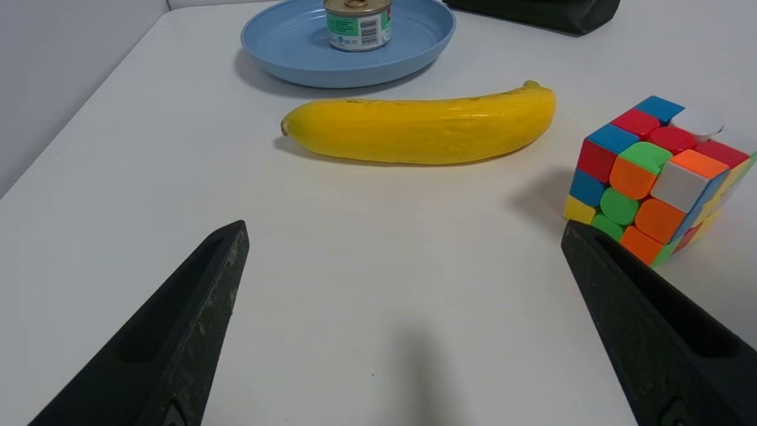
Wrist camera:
A time-of-flight sensor at the camera times light round trips. Which gives the longer round trip: the colour-tiled puzzle cube at x=665, y=164 or the banana?
1) the banana
2) the colour-tiled puzzle cube
Answer: 1) the banana
Which way would you flick the banana, left or right from the camera's view, to widen its gap to the colour-tiled puzzle cube at x=665, y=164?
1) left
2) right
Answer: 1) left
If you're looking at the colour-tiled puzzle cube at x=665, y=164 in the image and want to look at the banana next, which way do you shift your gaze, left or right?
1) right
2) left
Answer: 2) left
If the arm drove the camera straight at either of the banana or the colour-tiled puzzle cube at x=665, y=164 at the same speed, which would leave less time to stop before impact?
1) the colour-tiled puzzle cube
2) the banana
Answer: 1) the colour-tiled puzzle cube
